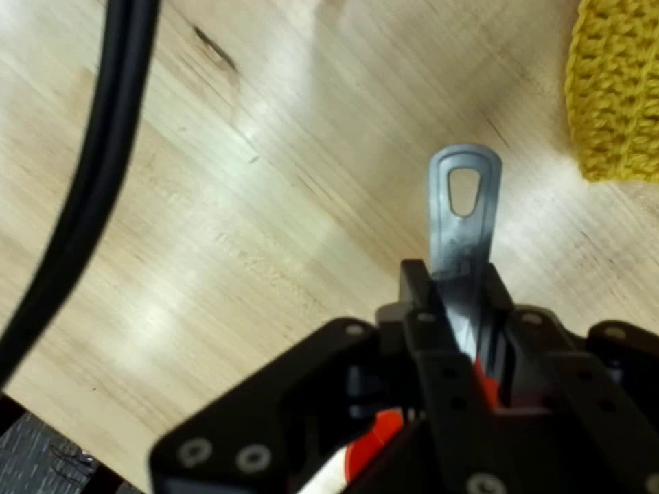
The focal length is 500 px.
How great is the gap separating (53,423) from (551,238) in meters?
0.322

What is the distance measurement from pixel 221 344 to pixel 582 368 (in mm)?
223

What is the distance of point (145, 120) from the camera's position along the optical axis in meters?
0.243

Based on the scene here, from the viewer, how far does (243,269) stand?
0.266 m

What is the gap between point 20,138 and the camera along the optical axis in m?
0.257

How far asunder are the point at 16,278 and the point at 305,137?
185 millimetres

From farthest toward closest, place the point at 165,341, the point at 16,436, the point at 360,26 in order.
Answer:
the point at 16,436
the point at 165,341
the point at 360,26

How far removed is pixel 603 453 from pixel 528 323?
0.051 meters

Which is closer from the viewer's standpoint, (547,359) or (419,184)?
(547,359)

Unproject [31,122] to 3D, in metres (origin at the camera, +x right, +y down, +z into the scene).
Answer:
(-0.143, -0.060, 0.252)

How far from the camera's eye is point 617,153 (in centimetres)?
17.8

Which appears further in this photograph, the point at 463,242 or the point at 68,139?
the point at 68,139

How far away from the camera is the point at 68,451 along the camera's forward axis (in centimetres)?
180.3

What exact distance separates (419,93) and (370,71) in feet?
0.076

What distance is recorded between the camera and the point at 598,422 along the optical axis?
0.082 m

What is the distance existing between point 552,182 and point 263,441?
0.186 m

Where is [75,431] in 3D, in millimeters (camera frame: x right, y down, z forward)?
(-162, 118, 334)

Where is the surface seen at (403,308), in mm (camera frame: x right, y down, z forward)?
(22, 18, 144)

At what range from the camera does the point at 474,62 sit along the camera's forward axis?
0.208m

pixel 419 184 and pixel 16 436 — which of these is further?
pixel 16 436

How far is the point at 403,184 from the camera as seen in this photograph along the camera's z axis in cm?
23.4

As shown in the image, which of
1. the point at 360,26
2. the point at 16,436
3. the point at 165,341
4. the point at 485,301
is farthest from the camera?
the point at 16,436

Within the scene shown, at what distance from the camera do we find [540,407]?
105 mm
